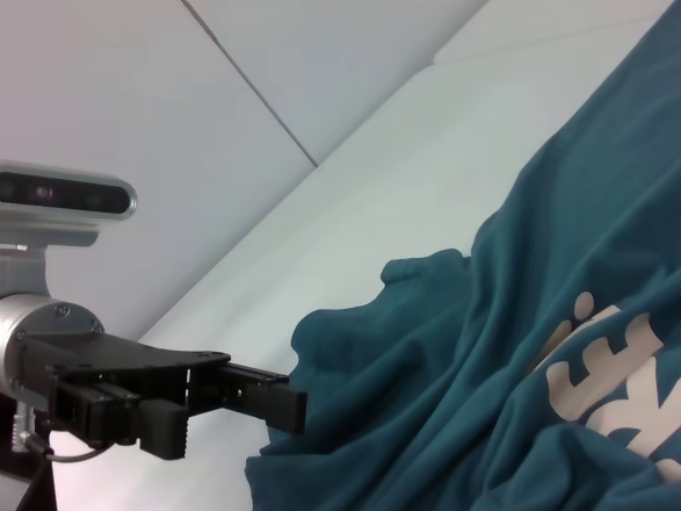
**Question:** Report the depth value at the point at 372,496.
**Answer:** 30.5 cm

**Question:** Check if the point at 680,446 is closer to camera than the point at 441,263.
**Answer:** yes

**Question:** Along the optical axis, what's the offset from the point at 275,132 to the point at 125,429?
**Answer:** -56.5 cm

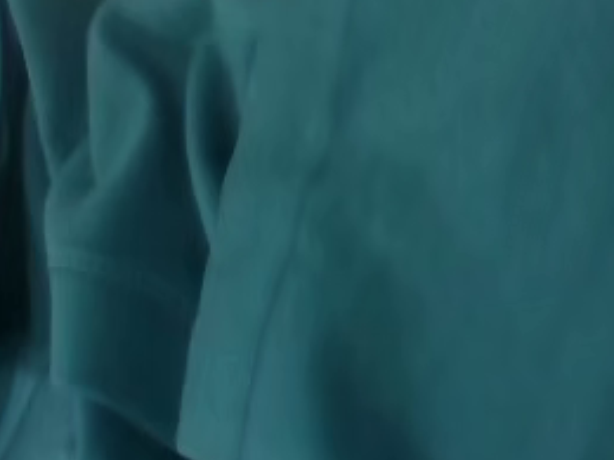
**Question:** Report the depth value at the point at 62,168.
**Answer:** 32.9 cm

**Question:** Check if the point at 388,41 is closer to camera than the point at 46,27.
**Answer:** yes

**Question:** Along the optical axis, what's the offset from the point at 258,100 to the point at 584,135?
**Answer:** -5.3 cm

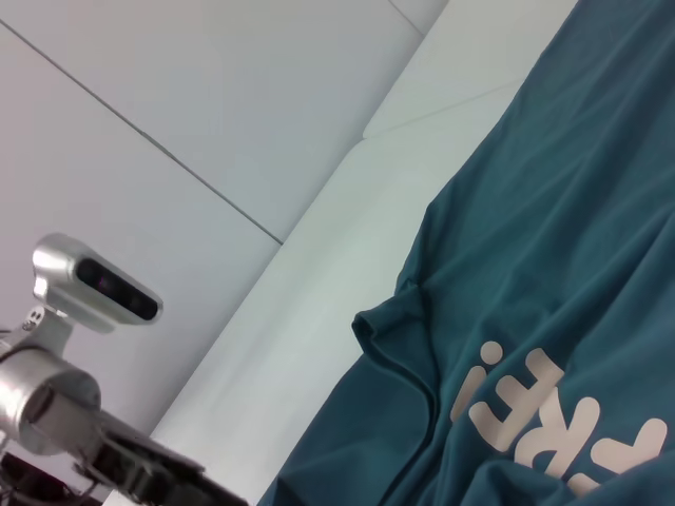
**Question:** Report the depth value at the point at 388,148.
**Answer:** 78.6 cm

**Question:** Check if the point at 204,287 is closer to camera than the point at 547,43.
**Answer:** no

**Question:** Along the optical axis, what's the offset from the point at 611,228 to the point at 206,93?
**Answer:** 49.8 cm

